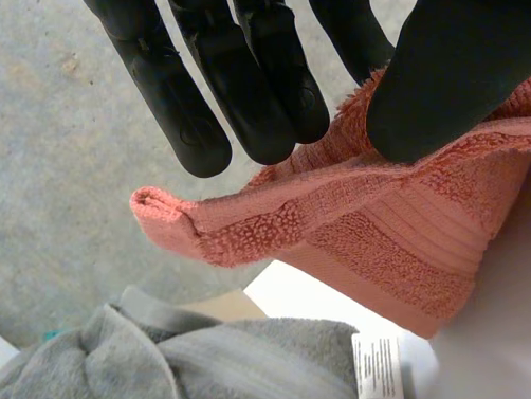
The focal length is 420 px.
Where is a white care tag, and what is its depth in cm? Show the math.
Pixel: (377, 352)
Edges: (355, 373), (399, 368)
Apparent size = sqrt((399 - 355)^2 + (373 - 368)^2) = 44 px
True size ≈ 2.6 cm
Distance = focal length * true size / apparent size = 420 * 2.6 / 44 = 24.8 cm
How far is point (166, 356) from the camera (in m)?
0.29
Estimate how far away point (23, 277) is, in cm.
57.3
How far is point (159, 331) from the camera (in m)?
0.32
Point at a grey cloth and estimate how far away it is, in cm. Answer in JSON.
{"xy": [147, 358], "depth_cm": 29.2}
